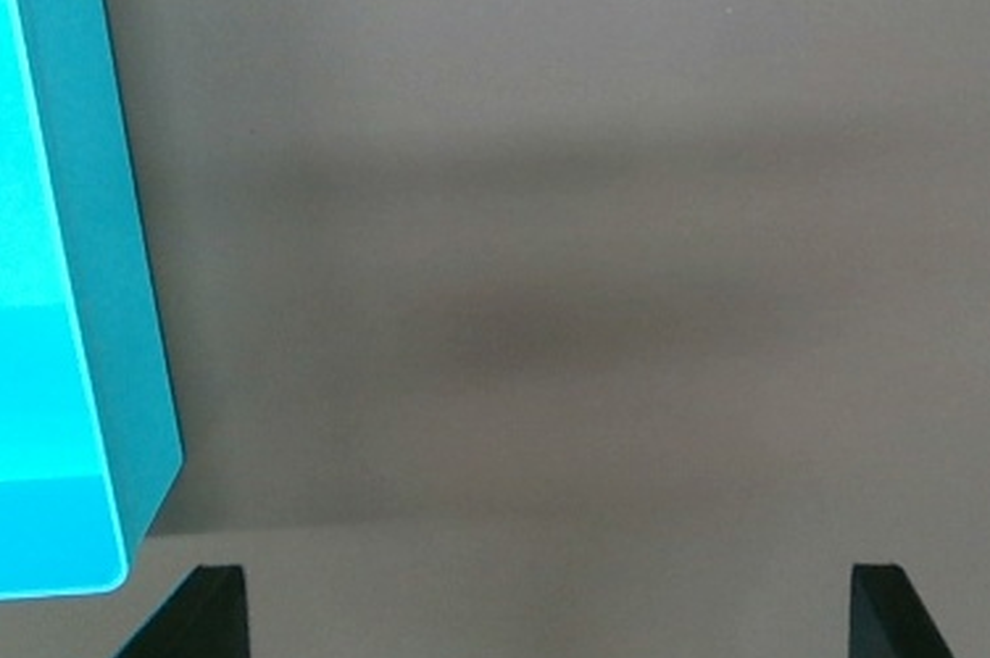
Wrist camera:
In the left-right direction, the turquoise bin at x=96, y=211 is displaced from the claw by 24.6 cm left.
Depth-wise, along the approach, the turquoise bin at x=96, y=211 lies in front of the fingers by 33.7 cm.
